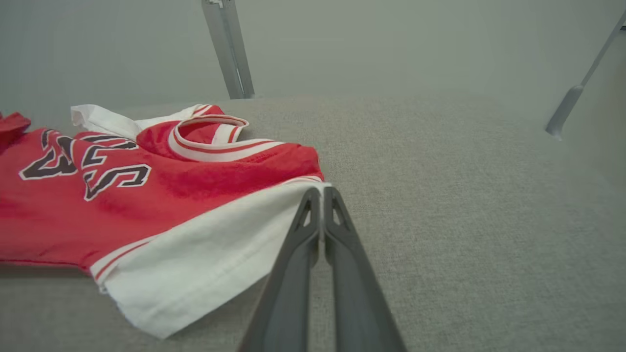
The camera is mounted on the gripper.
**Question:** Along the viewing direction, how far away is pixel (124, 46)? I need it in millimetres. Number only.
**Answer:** 552

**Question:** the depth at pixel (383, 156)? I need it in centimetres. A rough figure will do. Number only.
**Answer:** 24

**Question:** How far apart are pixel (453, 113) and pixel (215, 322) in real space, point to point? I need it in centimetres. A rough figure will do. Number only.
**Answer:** 34

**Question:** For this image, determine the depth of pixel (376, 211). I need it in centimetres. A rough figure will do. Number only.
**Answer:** 19

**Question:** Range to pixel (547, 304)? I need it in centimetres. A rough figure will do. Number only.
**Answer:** 14

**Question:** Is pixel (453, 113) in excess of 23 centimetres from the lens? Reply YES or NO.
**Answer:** YES

